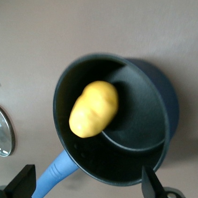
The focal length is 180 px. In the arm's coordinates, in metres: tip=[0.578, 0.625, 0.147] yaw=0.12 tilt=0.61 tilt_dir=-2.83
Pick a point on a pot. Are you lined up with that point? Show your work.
Pot: pixel (138, 126)
Going straight down, the gripper lands at: (146, 125)
Offset right in the picture ≈ -0.012 m
Offset up in the picture ≈ -0.005 m
Picture right, in the arm's axes = (cos(yaw), sin(yaw)) = (cos(0.12), sin(0.12)) = (0.993, 0.120)
Picture up, in the arm's axes = (-sin(yaw), cos(yaw)) = (-0.120, 0.993)
Move = offset right × picture right + offset up × picture up = -0.012 × (0.993, 0.120) + (-0.005) × (-0.120, 0.993) = (-0.011, -0.006) m
New position = tip + move = (0.578, 0.625) + (-0.011, -0.006) = (0.567, 0.619) m
Distance to move = √((-0.011)² + (-0.006)²) = 0.013 m
Lined up (within 0.02 m)? 0.013 < 0.02, so yes
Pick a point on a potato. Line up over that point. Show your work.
Potato: pixel (93, 109)
Going straight down, the gripper lands at: (146, 125)
Offset right in the picture ≈ -0.059 m
Offset up in the picture ≈ 0.029 m
Picture right, in the arm's axes = (cos(yaw), sin(yaw)) = (cos(0.12), sin(0.12)) = (0.993, 0.120)
Picture up, in the arm's axes = (-sin(yaw), cos(yaw)) = (-0.120, 0.993)
Move = offset right × picture right + offset up × picture up = -0.059 × (0.993, 0.120) + 0.029 × (-0.120, 0.993) = (-0.062, 0.022) m
New position = tip + move = (0.578, 0.625) + (-0.062, 0.022) = (0.516, 0.647) m
Distance to move = √((-0.062)² + 0.022²) = 0.066 m
Already lined up (within 0.02 m)? 0.066 ≥ 0.02, so no
